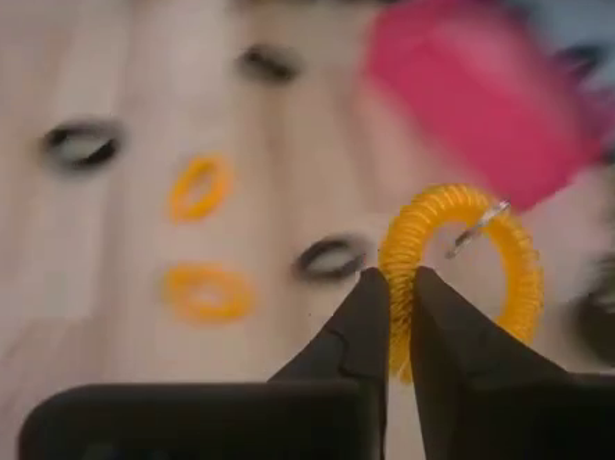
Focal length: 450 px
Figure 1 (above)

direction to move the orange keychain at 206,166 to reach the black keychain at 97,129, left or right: left
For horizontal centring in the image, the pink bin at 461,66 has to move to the left.
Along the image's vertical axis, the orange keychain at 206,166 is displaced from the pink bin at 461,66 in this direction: down.
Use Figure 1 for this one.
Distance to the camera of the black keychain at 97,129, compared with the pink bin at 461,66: closer.
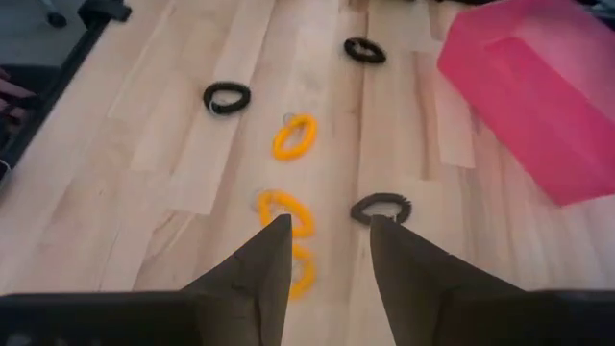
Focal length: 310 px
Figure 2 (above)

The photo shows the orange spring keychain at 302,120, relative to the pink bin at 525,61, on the left.
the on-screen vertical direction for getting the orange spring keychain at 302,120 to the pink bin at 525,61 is up
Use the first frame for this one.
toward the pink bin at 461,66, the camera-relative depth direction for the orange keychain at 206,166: farther
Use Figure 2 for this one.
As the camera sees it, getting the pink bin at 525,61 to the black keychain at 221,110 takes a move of 412 millimetres left, 91 millimetres down and 100 millimetres back.
